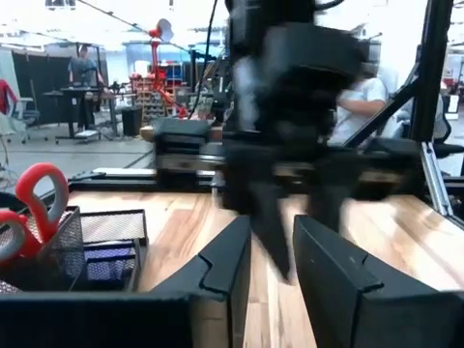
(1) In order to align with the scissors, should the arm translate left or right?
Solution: Left
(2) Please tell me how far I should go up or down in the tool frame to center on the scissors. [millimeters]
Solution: Down 64 mm
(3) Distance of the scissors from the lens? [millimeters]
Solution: 216 mm
